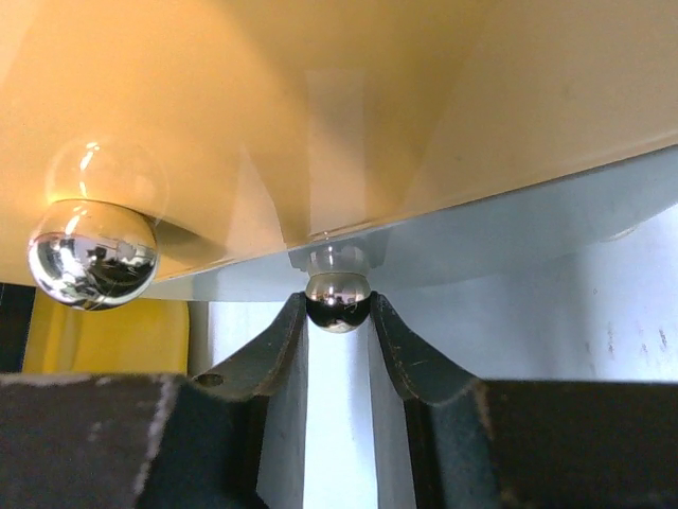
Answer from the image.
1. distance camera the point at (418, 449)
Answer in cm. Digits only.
5.6
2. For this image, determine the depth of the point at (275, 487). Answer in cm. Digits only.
7.4
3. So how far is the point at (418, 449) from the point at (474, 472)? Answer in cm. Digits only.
1.5
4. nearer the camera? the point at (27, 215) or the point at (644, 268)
point at (27, 215)
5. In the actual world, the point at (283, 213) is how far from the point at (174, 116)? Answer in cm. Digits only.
3.7
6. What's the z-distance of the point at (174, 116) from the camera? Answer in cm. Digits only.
6.4
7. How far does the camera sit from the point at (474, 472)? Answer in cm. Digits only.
4.2
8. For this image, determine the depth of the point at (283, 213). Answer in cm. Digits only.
9.7
